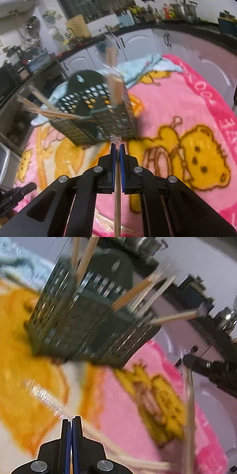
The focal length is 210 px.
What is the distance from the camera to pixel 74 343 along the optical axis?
0.910 ft

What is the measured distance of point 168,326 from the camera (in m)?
0.74

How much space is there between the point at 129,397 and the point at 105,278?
0.629 ft

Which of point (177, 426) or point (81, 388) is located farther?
point (177, 426)

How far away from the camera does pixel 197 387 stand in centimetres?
63.9

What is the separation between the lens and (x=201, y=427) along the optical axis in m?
0.45

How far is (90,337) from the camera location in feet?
0.94

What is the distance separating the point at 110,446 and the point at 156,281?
7.56 inches

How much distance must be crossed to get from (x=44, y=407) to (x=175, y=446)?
0.768ft

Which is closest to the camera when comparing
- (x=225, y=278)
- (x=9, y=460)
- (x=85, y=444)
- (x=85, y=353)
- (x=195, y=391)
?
(x=85, y=444)

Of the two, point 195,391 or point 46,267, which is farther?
point 195,391

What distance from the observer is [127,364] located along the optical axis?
0.41m

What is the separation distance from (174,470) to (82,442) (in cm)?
24.3

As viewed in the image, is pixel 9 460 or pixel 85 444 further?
pixel 9 460

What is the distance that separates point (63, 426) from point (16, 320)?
0.24 m

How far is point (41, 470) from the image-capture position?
0.07 m

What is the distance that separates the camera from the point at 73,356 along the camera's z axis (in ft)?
0.97

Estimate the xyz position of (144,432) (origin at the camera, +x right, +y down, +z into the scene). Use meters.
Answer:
(0.043, 0.112, 0.289)

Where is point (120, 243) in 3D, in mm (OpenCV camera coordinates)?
(44, -633, 1047)

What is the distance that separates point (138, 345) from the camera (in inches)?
13.84

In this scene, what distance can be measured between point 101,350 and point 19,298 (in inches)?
7.23

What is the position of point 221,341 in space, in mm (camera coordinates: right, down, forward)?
(329, -51, 587)

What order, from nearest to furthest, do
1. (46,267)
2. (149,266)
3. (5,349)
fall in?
(5,349) → (46,267) → (149,266)
